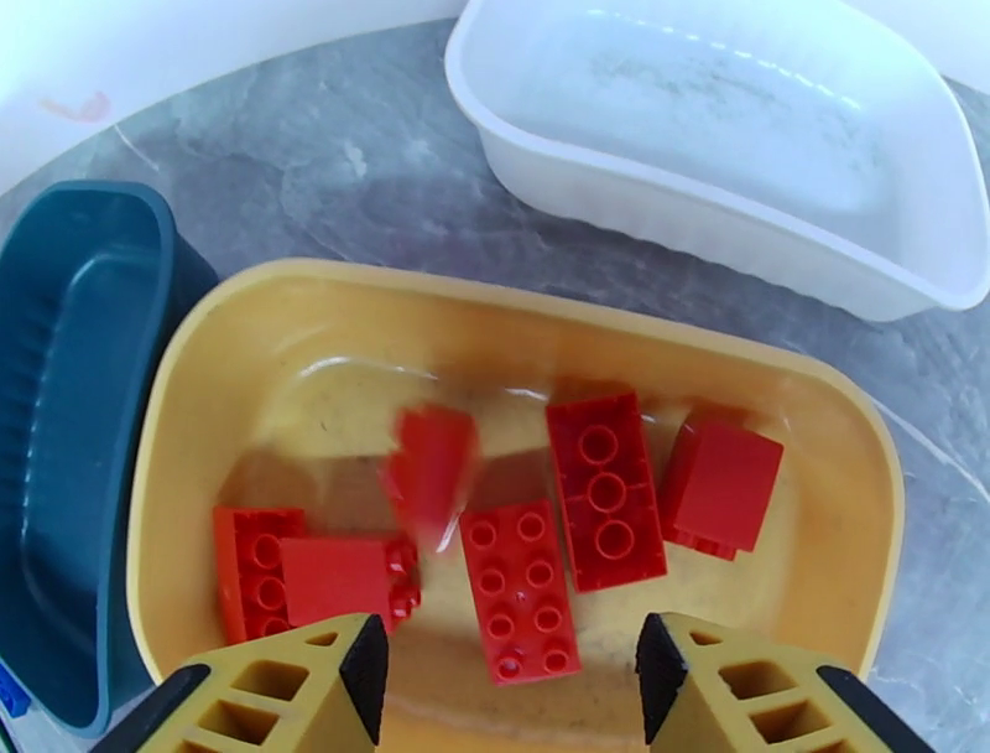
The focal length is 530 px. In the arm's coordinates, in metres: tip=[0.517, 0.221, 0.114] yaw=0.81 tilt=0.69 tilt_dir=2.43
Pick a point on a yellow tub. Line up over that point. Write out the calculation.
Yellow tub: pixel (286, 374)
Where the gripper would land: (526, 579)
Offset right in the image ~ -0.089 m
Offset up in the image ~ 0.072 m
Image right, in the arm's axes = (cos(yaw), sin(yaw)) = (cos(0.81), sin(0.81)) = (0.689, 0.724)
Image up, in the arm's axes = (-sin(yaw), cos(yaw)) = (-0.724, 0.689)
Move = offset right * image right + offset up * image up = -0.089 * (0.689, 0.724) + 0.072 * (-0.724, 0.689) = (-0.113, -0.015) m
New position = tip + move = (0.517, 0.221) + (-0.113, -0.015) = (0.404, 0.206) m
Length of the move = sqrt((-0.113)**2 + (-0.015)**2) = 0.114 m
Lined up already (within 0.02 m)? 0.114 >= 0.02, so no
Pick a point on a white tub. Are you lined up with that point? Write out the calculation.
White tub: pixel (781, 143)
Where the gripper would land: (526, 579)
Offset right in the image ~ 0.133 m
Offset up in the image ~ 0.189 m
Image right, in the arm's axes = (cos(yaw), sin(yaw)) = (cos(0.81), sin(0.81)) = (0.689, 0.724)
Image up, in the arm's axes = (-sin(yaw), cos(yaw)) = (-0.724, 0.689)
Move = offset right * image right + offset up * image up = 0.133 * (0.689, 0.724) + 0.189 * (-0.724, 0.689) = (-0.045, 0.227) m
New position = tip + move = (0.517, 0.221) + (-0.045, 0.227) = (0.472, 0.448) m
Length of the move = sqrt((-0.045)**2 + 0.227**2) = 0.231 m
Lined up (within 0.02 m)? 0.231 >= 0.02, so no
